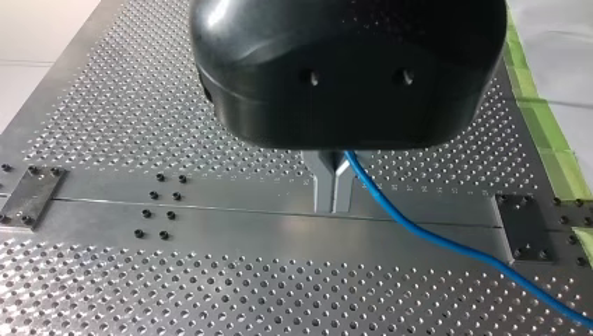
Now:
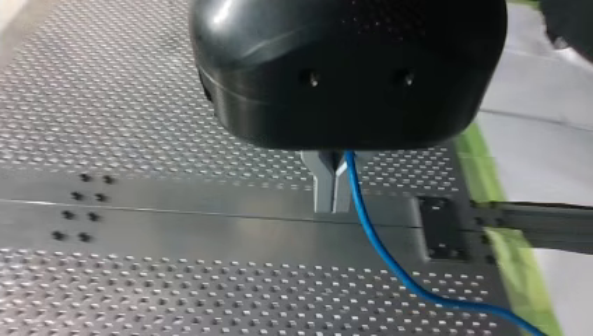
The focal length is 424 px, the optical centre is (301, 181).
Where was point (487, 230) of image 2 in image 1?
[575, 230]
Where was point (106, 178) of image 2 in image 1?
[182, 178]
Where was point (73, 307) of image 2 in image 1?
[158, 304]
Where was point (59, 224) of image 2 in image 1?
[141, 223]
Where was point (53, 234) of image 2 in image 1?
[136, 233]
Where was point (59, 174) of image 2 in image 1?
[136, 174]
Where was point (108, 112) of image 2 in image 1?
[177, 114]
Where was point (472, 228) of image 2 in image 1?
[558, 228]
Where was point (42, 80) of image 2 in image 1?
[113, 84]
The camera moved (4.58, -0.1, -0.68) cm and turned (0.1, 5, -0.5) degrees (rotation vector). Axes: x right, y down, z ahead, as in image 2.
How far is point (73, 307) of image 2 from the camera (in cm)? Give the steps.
Same point in image 1: (158, 304)
Lens distortion: small
With the camera's turn undone = (158, 304) rotated by (-0.1, -5, 0.5) degrees = (114, 308)
Disparity in x = 114 − 73 = 41 px
Pixels from centre = 114 − 301 = -187 px
Depth = (focal length × move right − pixels from centre × move ahead) / disparity = (424 × 4.58 − (-187) × (-0.68)) / 41 = (1941.92 − 127.16) / 41 = 1814.76 / 41 = 44.3 cm
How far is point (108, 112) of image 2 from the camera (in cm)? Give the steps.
Same point in image 1: (177, 114)
Lens distortion: small
With the camera's turn undone = (177, 114) rotated by (-0.1, -5, 0.5) degrees = (136, 111)
Disparity in x = 136 − 108 = 28 px
Pixels from centre = 136 − 301 = -165 px
Depth = (focal length × move right − pixels from centre × move ahead) / disparity = (424 × 4.58 − (-165) × (-0.68)) / 28 = (1941.92 − 112.2) / 28 = 1829.72 / 28 = 65.3 cm
